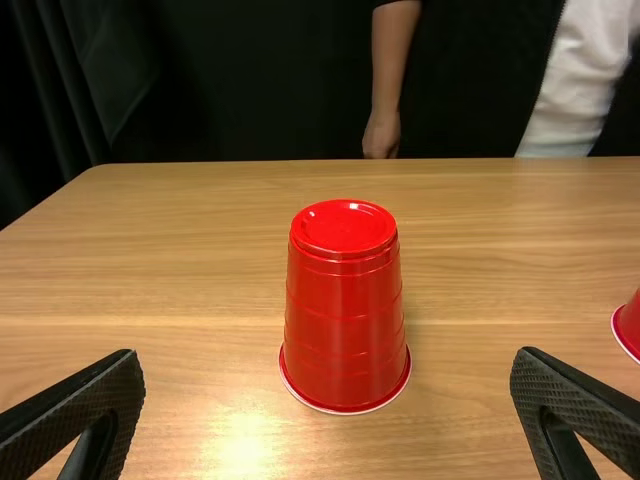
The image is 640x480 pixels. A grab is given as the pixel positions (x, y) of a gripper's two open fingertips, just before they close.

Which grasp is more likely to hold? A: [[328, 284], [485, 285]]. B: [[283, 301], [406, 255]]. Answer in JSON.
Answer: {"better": "B", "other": "finger_hits_object"}

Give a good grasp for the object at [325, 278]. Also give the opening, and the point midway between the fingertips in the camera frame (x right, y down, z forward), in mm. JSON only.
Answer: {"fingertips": [[269, 277], [419, 278]], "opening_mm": 90, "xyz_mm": [12, 24, 236]}

